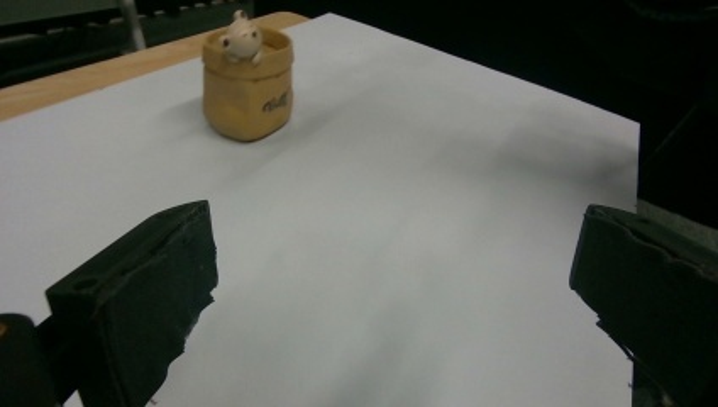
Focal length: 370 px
The camera is separated from the spot at pixel [115, 285] by 58 millimetres.
In this photo, of the pot @ [249, 83] and the spot at pixel [253, 340], the more distant one is the pot @ [249, 83].
Looking through the camera, the spot at pixel [180, 128] is about 341 millimetres away.
Relative to the camera, the spot at pixel [519, 146] sits at a depth of 397 millimetres.
The camera is separated from the spot at pixel [300, 382] by 193 millimetres.
Straight-line distance, the pot @ [249, 83] to the spot at pixel [180, 128]: 90 millimetres.
Straight-line distance, the spot at pixel [300, 382] to the spot at pixel [434, 190]: 194 millimetres.
